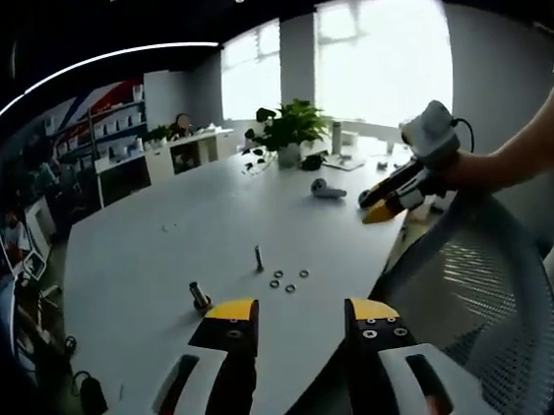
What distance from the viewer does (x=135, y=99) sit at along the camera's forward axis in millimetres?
3691

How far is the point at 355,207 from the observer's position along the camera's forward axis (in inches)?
24.36

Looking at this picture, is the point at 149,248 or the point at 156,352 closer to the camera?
the point at 156,352

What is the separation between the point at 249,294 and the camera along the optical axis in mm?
364

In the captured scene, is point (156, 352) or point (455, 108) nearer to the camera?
point (156, 352)

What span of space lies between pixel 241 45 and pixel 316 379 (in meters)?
4.457

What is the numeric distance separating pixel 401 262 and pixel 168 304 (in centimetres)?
44.4

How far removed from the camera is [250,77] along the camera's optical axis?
3.234 m

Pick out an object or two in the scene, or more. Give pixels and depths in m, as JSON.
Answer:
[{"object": "washers", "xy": [290, 288], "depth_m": 0.369}, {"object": "post", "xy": [200, 295], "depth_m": 0.314}, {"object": "stud", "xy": [258, 259], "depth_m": 0.407}]

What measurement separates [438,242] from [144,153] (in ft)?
10.083

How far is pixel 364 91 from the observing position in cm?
205.7

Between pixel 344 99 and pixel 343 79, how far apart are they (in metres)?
0.279

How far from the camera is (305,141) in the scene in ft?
3.156

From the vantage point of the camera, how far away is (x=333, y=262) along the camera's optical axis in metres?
0.421

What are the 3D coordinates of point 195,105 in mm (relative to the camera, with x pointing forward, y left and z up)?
(4712, 2194, 2629)

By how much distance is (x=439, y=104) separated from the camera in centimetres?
16.8

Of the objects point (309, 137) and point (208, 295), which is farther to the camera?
point (309, 137)

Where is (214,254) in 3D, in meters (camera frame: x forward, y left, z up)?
(0.476, 0.152, -0.110)
